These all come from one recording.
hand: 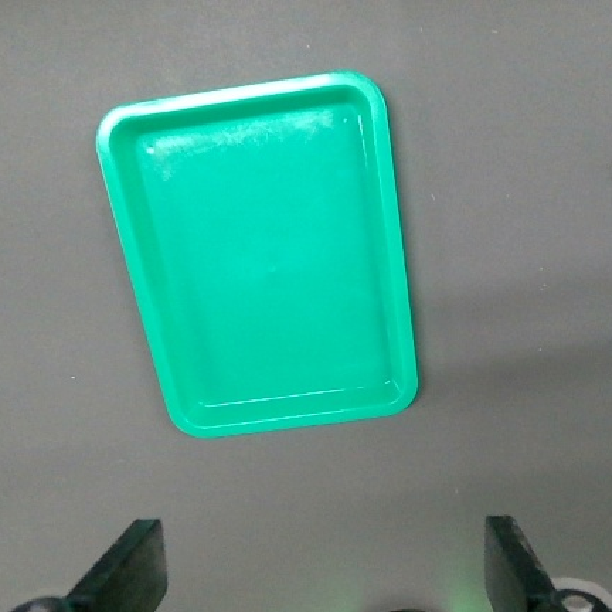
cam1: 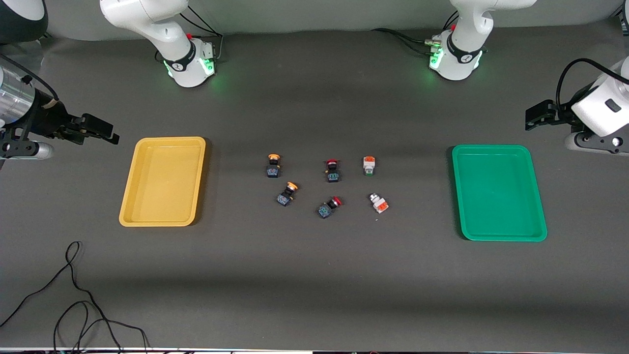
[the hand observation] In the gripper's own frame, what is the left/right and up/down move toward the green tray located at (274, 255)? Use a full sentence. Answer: Lining up the fingers on the green tray located at (274, 255) means moving them 78 mm to the left and 119 mm up.
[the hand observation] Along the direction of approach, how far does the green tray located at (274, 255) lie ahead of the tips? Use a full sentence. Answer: The gripper's remaining advance to be level with the green tray located at (274, 255) is 401 mm.
